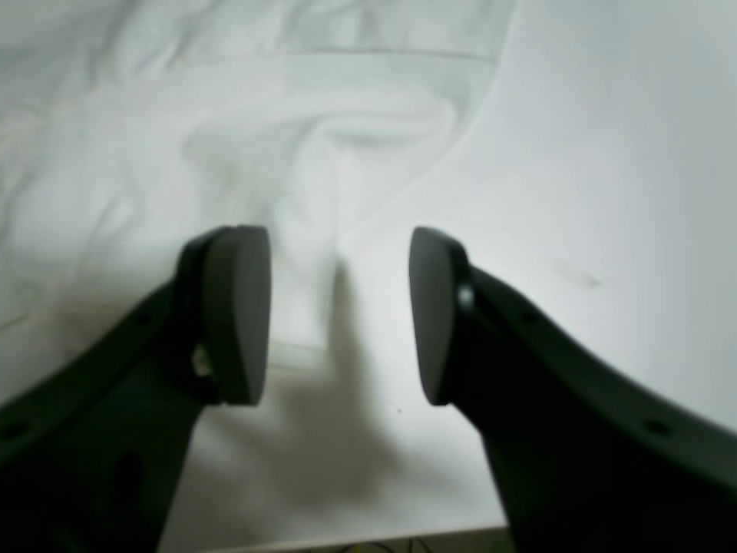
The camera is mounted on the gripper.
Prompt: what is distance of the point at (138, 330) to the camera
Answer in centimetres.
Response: 7.4 cm.

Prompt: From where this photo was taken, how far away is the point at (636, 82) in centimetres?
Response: 20.0 cm.

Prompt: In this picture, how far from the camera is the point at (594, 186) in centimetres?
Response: 19.5 cm.

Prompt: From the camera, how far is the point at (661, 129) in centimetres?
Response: 19.8 cm.

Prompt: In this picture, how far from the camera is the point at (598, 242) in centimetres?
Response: 19.2 cm.

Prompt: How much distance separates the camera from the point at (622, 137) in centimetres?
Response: 19.7 cm.

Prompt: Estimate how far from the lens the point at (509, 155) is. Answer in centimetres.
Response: 19.5 cm.

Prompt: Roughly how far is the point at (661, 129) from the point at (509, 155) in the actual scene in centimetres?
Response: 6.9 cm.

